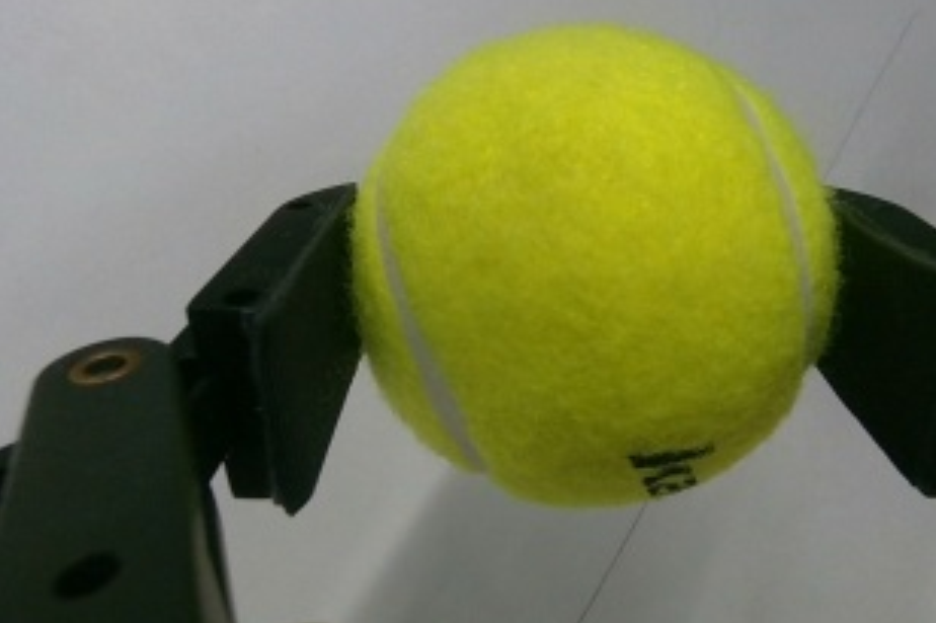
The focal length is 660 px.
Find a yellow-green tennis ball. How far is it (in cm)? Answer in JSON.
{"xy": [597, 232], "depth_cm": 7.6}
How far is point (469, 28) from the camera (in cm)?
26.5
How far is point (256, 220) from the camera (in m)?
0.203
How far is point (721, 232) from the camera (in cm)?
7.8
